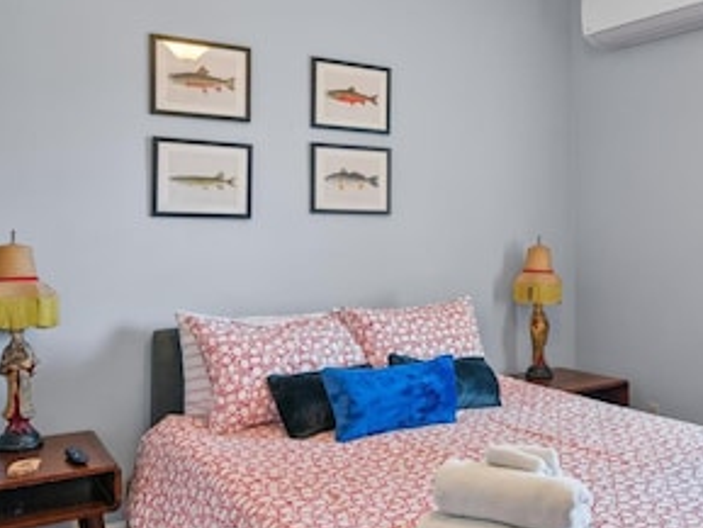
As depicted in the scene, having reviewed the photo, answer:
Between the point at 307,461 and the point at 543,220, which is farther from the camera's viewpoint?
the point at 543,220

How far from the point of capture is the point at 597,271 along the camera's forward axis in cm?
420

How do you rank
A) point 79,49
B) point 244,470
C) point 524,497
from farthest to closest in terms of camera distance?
point 79,49 > point 244,470 > point 524,497

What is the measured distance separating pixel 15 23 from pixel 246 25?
83 centimetres

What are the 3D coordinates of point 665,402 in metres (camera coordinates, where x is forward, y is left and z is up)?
(3.80, -1.49, -0.66)

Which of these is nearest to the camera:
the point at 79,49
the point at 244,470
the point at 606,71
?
the point at 244,470

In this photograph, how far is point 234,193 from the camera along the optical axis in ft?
11.5

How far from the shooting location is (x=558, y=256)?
4321mm

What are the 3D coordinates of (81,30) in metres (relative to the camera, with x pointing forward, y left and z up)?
(3.26, 0.96, 0.85)

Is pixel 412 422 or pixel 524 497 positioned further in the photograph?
pixel 412 422

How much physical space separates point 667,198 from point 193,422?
2.29 meters

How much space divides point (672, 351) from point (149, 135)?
2464 millimetres

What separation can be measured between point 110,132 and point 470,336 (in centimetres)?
162

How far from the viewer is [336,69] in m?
3.70

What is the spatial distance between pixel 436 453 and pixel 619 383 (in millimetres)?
1578

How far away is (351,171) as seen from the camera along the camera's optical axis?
12.3 feet

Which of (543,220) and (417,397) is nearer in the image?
(417,397)

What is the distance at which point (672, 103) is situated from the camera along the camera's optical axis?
370cm

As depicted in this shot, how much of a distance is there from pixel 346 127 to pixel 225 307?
3.07ft

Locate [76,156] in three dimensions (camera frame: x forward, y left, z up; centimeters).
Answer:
(326, 97, 39)

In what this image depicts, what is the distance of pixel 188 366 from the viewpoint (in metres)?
3.20

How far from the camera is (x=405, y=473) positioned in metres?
2.42

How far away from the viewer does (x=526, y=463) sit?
1854mm
